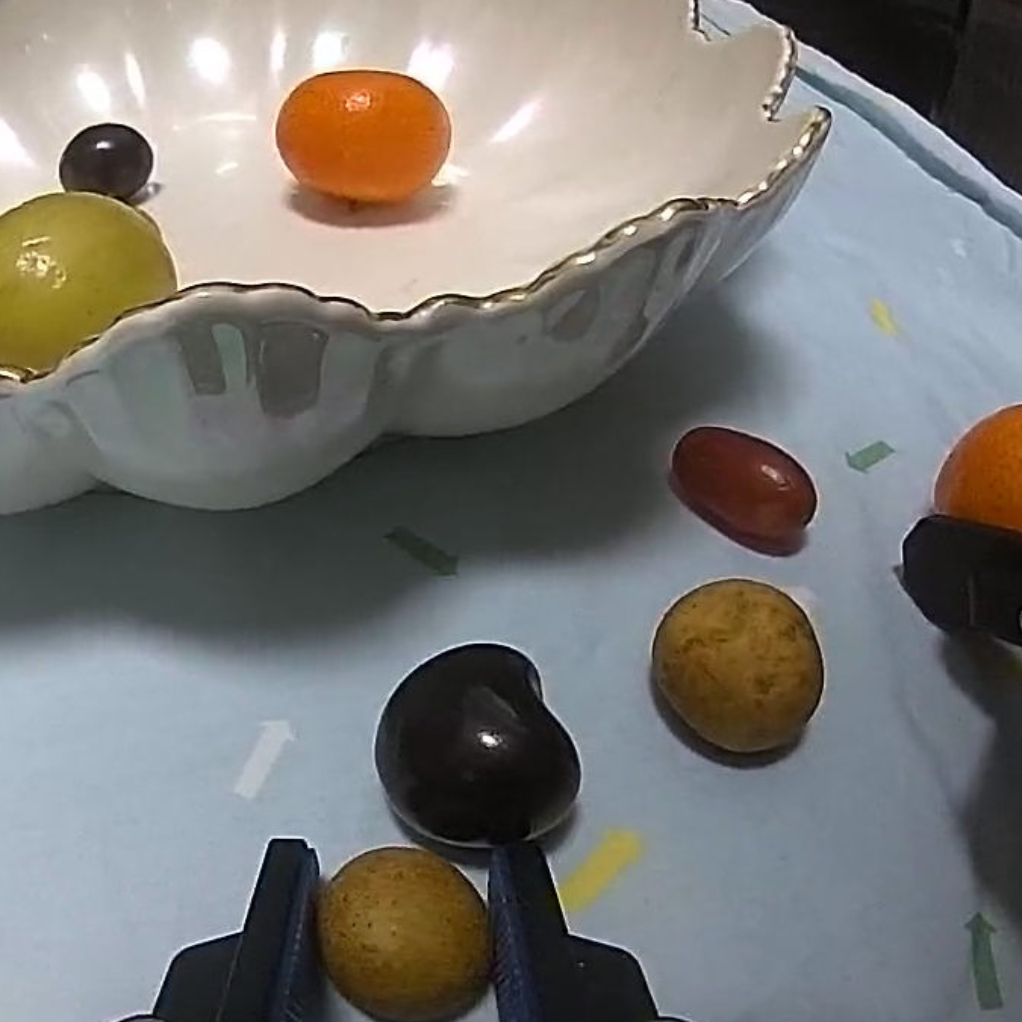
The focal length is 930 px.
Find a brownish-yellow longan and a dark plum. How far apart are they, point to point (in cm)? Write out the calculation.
Brownish-yellow longan: pixel (736, 668), depth ≈ 12.8 cm
Dark plum: pixel (479, 766), depth ≈ 12.0 cm
Difference in the image plane ≈ 4.0 cm
Depth difference = 12.8 − 12.0 = 0.8 cm
Straight-line distance = √(difference in the image plane² + depth difference²) = √(4.0² + 0.8²) = 4.1 cm
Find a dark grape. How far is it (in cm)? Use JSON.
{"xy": [108, 161], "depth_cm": 23.2}
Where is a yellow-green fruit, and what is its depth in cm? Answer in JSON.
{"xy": [59, 282], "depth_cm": 15.1}
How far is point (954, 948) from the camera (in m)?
0.12
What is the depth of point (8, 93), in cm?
25.2
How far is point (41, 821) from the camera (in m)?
0.14
